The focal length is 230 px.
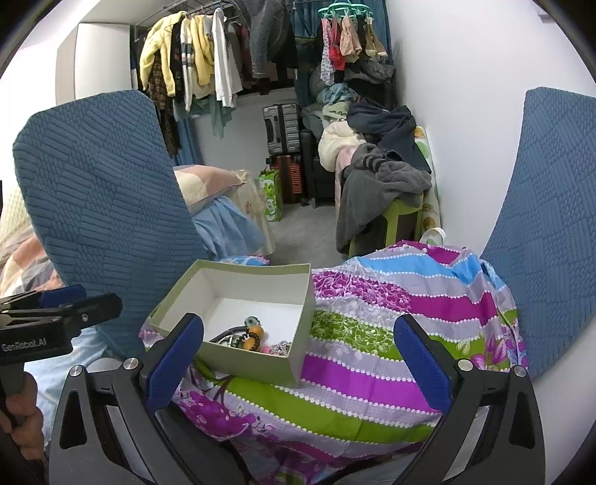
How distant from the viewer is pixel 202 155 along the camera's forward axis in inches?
92.32

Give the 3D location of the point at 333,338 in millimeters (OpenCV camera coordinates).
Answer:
(63, 152, 367)

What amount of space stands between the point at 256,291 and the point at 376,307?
0.799 feet

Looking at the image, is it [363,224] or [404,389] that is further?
[363,224]

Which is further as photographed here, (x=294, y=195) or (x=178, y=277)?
(x=294, y=195)

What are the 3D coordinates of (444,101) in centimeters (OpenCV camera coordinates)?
(60.6, -60.2, 64.0)

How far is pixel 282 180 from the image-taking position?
1.80m

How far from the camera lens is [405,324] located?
97mm

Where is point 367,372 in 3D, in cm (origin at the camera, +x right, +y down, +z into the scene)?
(11.4, 19.7, 31.4)

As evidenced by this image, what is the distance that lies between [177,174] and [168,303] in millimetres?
406

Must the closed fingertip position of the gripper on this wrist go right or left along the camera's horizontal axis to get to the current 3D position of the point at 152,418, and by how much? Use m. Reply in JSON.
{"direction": "left", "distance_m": 0.044}

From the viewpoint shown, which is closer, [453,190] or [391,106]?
[453,190]

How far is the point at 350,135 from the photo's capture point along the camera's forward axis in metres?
1.14

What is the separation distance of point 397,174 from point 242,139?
1.92 metres

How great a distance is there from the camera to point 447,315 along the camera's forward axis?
1.252 ft

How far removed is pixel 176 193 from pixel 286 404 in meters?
0.48

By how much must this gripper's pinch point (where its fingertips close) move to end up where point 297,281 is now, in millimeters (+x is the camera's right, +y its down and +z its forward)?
(1, 21, 278)

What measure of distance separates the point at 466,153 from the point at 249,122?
6.778 feet

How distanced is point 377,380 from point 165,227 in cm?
50.2

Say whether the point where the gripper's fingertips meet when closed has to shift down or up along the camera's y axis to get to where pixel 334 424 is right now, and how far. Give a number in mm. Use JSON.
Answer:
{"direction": "down", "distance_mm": 211}

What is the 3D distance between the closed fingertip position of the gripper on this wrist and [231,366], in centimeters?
24.4

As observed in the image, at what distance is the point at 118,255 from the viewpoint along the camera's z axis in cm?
31.6

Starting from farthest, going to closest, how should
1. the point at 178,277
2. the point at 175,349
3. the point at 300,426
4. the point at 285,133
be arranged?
the point at 285,133
the point at 178,277
the point at 300,426
the point at 175,349

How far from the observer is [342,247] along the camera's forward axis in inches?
45.46

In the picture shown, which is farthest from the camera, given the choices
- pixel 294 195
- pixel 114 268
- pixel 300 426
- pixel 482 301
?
pixel 294 195

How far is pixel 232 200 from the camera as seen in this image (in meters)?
0.78

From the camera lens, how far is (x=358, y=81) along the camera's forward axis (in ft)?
4.13
